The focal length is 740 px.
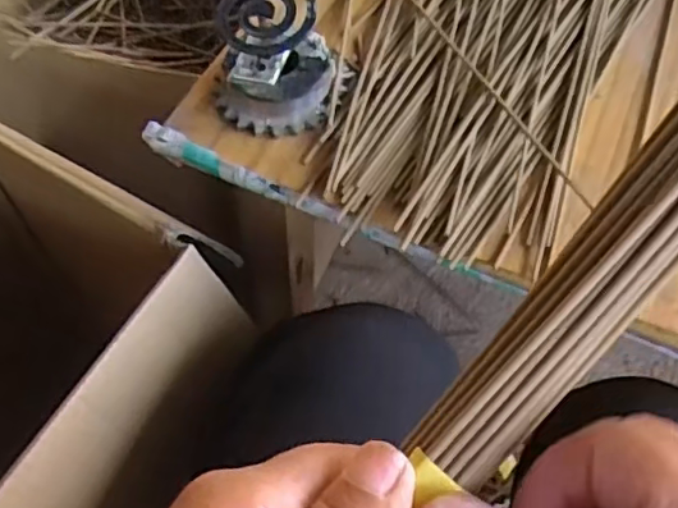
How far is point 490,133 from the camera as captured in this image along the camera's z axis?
466mm

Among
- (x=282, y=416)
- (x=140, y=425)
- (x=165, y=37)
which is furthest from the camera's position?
(x=165, y=37)

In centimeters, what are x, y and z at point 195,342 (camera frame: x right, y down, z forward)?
(-9.3, 5.7, 47.7)

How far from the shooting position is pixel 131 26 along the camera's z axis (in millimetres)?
709

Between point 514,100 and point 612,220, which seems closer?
point 612,220

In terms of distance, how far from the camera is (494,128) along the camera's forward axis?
0.468 metres

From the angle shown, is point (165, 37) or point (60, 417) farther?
point (165, 37)

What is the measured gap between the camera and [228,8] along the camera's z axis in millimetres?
466

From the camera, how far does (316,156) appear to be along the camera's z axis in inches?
18.57

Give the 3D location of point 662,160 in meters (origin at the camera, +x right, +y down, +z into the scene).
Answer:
(0.084, -0.024, 0.194)

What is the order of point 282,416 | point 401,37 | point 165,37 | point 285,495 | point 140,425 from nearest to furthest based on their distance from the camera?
point 285,495
point 282,416
point 140,425
point 401,37
point 165,37

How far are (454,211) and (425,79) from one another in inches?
4.39

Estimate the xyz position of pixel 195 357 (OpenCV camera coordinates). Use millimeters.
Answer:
(-93, 67, 479)

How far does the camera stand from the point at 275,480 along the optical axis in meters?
0.188

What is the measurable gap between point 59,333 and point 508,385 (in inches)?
26.07

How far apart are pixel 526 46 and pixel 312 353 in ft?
0.843

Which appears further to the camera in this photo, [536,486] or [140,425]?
[140,425]

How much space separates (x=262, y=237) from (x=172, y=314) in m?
0.204

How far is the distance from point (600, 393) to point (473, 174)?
0.146 m

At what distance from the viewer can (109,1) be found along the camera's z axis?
0.700m

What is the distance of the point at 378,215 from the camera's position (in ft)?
1.483

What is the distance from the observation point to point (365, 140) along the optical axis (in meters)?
0.474

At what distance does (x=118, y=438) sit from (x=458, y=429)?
0.309 meters
